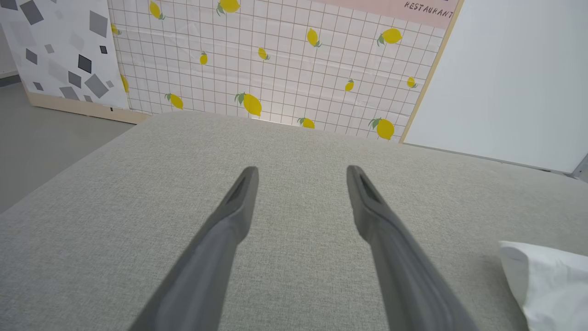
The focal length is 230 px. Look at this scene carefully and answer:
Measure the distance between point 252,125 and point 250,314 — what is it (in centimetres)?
33.9

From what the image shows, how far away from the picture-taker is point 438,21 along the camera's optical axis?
2.488 ft

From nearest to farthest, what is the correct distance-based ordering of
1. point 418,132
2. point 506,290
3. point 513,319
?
point 513,319 < point 506,290 < point 418,132

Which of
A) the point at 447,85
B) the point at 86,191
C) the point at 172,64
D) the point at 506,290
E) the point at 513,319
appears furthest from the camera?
the point at 447,85

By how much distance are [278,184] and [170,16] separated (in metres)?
0.872

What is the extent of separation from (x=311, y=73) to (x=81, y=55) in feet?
3.187

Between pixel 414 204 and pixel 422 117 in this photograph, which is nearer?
pixel 414 204

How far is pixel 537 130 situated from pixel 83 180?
1.710 m

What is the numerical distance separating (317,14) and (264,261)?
2.717ft

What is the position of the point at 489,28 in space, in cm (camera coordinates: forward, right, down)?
(87.5, 78.8, -52.1)

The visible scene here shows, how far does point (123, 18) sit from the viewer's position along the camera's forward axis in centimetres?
81.3

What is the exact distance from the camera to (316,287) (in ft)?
0.628

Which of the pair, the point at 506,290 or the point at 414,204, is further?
the point at 414,204

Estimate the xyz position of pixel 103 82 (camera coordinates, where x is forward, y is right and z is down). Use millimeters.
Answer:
(955, -847, -331)

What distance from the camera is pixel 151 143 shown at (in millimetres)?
346

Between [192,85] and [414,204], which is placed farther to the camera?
[192,85]

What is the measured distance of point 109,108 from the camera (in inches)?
40.42

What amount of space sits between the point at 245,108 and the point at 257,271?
2.822 ft

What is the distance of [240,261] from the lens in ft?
0.662

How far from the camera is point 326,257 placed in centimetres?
21.5

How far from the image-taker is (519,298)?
18.9 cm

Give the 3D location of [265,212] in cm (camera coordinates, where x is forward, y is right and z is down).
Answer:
(25.0, -3.3, 6.2)

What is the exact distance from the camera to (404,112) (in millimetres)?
932
